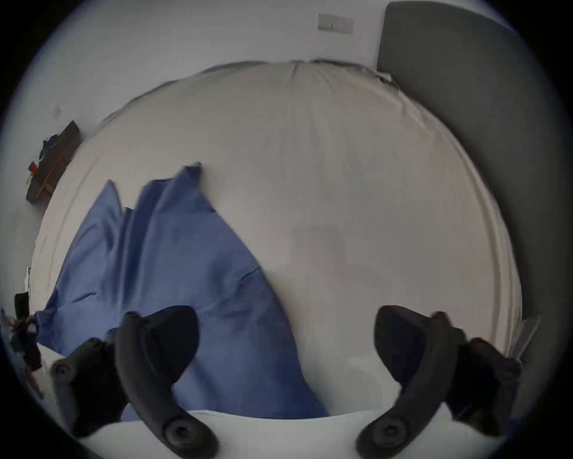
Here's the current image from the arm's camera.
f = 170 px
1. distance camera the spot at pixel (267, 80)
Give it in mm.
403
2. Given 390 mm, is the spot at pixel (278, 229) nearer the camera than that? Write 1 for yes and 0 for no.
1
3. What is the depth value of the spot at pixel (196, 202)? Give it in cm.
19.0
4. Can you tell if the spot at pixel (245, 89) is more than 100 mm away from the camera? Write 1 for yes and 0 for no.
1
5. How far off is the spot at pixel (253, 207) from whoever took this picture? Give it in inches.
7.5
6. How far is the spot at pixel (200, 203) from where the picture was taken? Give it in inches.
7.5
